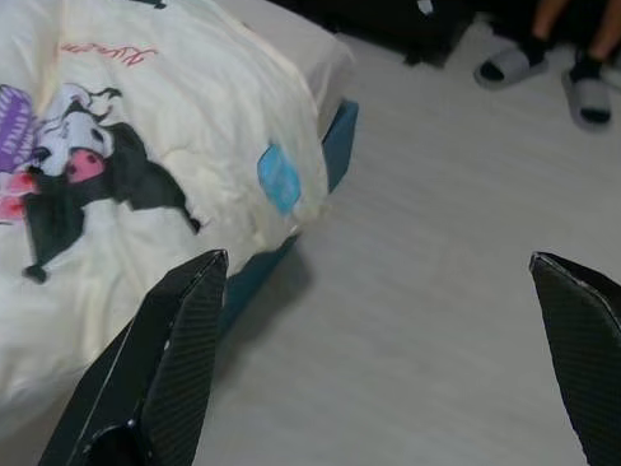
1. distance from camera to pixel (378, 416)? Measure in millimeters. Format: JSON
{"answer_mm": 904}
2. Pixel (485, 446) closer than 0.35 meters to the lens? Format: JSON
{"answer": false}
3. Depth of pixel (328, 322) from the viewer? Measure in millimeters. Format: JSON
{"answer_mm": 1019}
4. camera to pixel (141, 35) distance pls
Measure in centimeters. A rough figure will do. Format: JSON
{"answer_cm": 62}
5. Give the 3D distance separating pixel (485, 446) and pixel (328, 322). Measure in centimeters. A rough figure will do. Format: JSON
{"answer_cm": 35}
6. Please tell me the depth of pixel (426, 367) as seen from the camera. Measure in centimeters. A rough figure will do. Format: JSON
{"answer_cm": 96}
